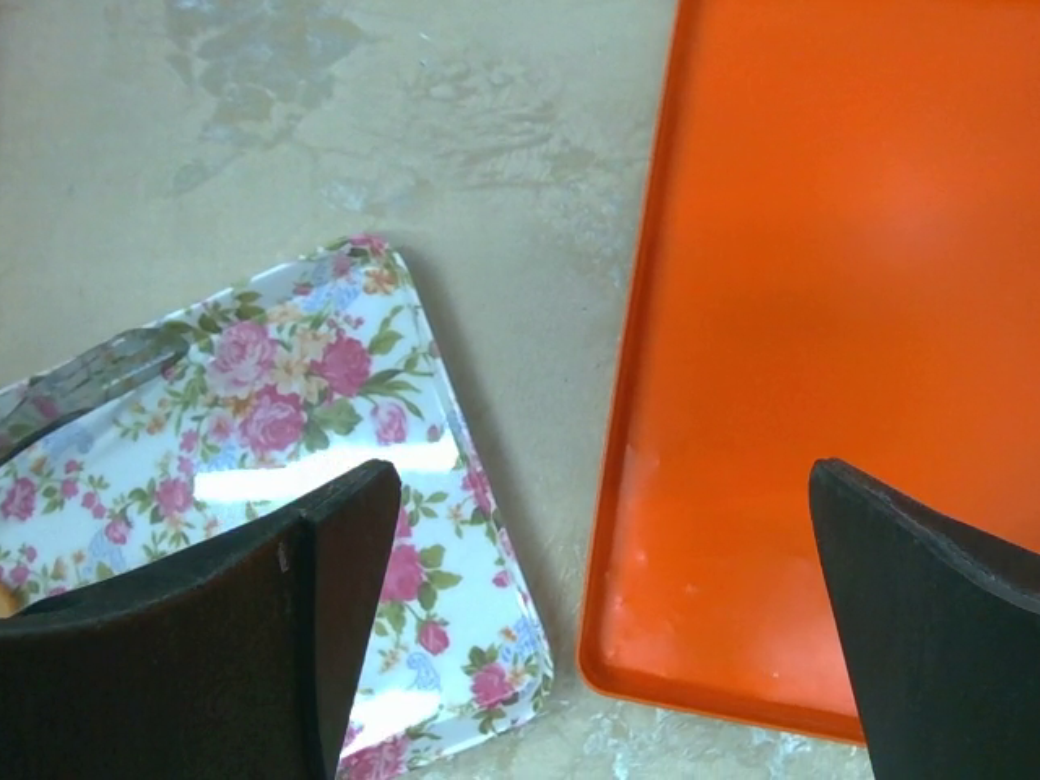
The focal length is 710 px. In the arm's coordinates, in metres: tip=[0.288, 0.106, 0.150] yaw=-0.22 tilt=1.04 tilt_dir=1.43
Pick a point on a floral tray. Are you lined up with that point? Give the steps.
Floral tray: pixel (306, 390)
Spot straight below the gripper: (651, 486)
Error right in the picture ≈ -0.149 m
Error up in the picture ≈ 0.042 m
Picture right, in the arm's axes = (cos(yaw), sin(yaw)) = (cos(-0.22), sin(-0.22)) = (0.976, -0.218)
Picture up, in the arm's axes = (-sin(yaw), cos(yaw)) = (0.218, 0.976)
Move = error right × picture right + error up × picture up = -0.149 × (0.976, -0.218) + 0.042 × (0.218, 0.976) = (-0.136, 0.073) m
Goal = tip + move = (0.288, 0.106) + (-0.136, 0.073) = (0.152, 0.179) m
Length of the move = √((-0.136)² + 0.073²) = 0.154 m
Lined up (within 0.02 m)? 0.154 ≥ 0.02, so no
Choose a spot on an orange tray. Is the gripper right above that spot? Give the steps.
Orange tray: pixel (899, 296)
Spot straight below the gripper: (651, 486)
Error right in the picture ≈ 0.102 m
Error up in the picture ≈ 0.075 m
Picture right, in the arm's axes = (cos(yaw), sin(yaw)) = (cos(-0.22), sin(-0.22)) = (0.976, -0.218)
Picture up, in the arm's axes = (-sin(yaw), cos(yaw)) = (0.218, 0.976)
Move = error right × picture right + error up × picture up = 0.102 × (0.976, -0.218) + 0.075 × (0.218, 0.976) = (0.116, 0.051) m
Goal = tip + move = (0.288, 0.106) + (0.116, 0.051) = (0.404, 0.157) m
Length of the move = √(0.116² + 0.051²) = 0.127 m
Lined up (within 0.02 m)? 0.127 ≥ 0.02, so no
